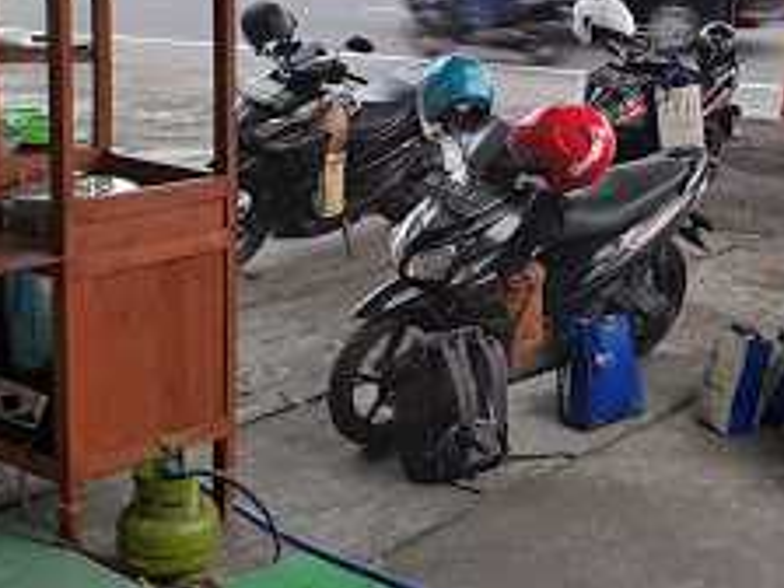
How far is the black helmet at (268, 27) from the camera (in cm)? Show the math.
Edges: (240, 26), (297, 26)
Physical size ≈ 23.3 cm
Apparent size = 297 - 240 = 57 px
Focal length ≈ 1430 px
Depth = focal length * physical size / apparent size = 1430 * 23.3 / 57 = 584.5 cm
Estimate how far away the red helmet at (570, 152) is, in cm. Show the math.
Edges: (510, 145), (617, 145)
Physical size ≈ 29.5 cm
Apparent size = 617 - 510 = 107 px
Depth = focal length * physical size / apparent size = 1430 * 29.5 / 107 = 394.3 cm
